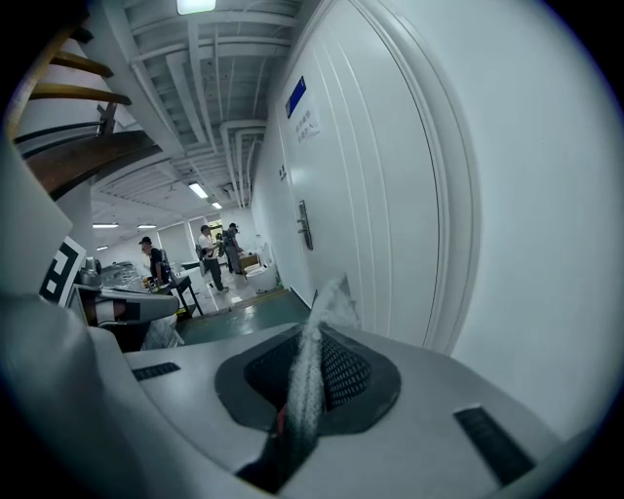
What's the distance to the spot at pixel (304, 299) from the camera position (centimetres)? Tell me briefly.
168cm, roughly.
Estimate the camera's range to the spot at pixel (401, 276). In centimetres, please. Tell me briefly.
Approximately 44cm.
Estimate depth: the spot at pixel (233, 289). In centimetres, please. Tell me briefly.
I'd say 319cm.
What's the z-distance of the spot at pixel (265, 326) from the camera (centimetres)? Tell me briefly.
Somewhere near 151cm.
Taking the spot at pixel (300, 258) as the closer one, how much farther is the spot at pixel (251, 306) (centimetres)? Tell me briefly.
Something like 61cm.
